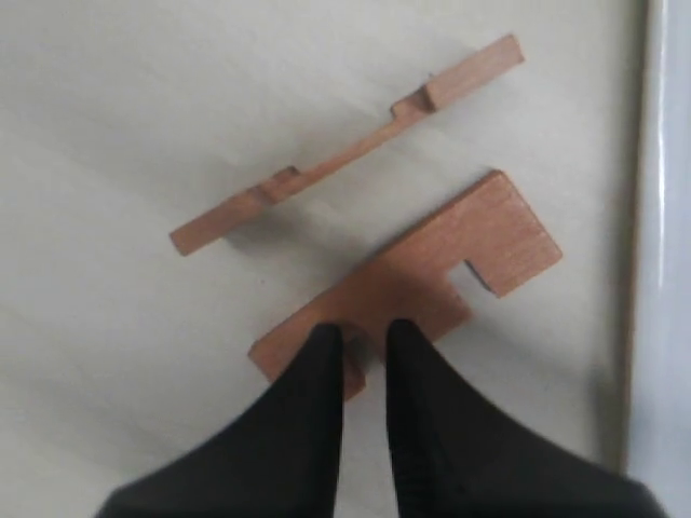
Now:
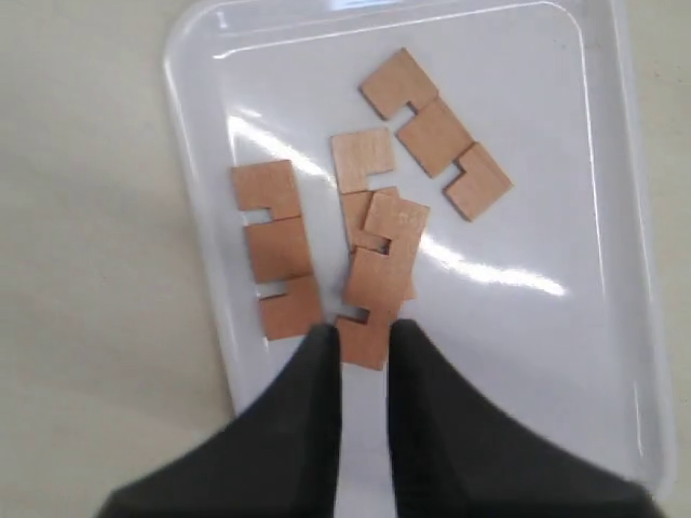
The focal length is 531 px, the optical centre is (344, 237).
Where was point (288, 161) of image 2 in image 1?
out of view
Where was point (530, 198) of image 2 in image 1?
out of view
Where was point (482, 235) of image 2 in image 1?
out of view
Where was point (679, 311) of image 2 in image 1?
out of view
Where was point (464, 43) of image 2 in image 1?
out of view
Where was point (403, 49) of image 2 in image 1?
out of view
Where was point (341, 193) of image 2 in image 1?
out of view
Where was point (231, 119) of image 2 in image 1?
out of view
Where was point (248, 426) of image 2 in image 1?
on the gripper
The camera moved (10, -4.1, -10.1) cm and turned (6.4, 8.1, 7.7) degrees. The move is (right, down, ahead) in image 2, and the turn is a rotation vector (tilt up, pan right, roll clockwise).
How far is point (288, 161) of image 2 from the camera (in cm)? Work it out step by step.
In image 1: out of view, so can't triangulate
Depth by eye ≈ 22.4 cm
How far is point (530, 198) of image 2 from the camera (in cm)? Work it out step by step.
In image 1: out of view, so can't triangulate
Depth by eye ≈ 24.2 cm
